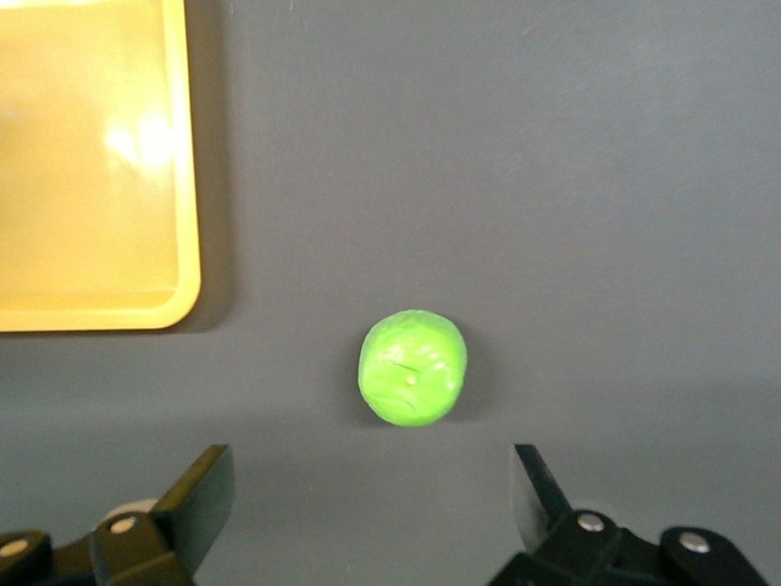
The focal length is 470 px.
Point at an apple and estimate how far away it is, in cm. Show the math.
Location: (411, 366)
Edges: (359, 357), (464, 378)
Size in pixels = sqrt((464 - 359)^2 + (378 - 357)^2) = 107 px
Actual size: about 6.6 cm
Distance from the camera = focal length * actual size / size in pixels = 470 * 6.6 / 107 = 29.0 cm
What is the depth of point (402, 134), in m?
0.336
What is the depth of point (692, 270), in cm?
33.4
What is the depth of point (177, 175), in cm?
32.0
